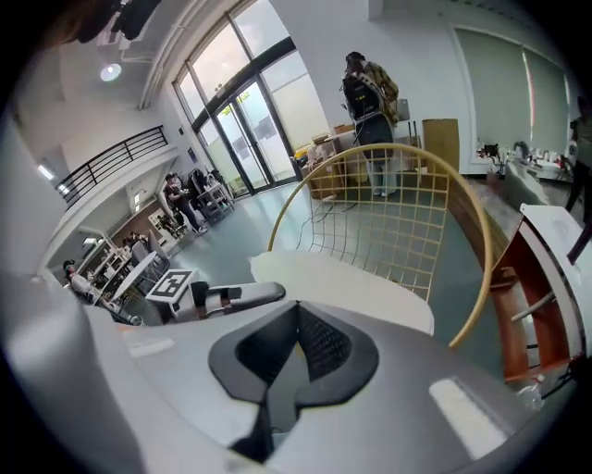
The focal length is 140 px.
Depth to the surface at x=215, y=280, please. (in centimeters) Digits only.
128.1

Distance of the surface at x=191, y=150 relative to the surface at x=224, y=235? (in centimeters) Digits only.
310.2

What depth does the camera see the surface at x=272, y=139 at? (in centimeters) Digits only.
252.8

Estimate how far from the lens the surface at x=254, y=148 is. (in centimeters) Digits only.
274.3

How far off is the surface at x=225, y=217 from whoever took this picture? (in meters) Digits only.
3.048

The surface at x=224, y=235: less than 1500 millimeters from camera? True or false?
false

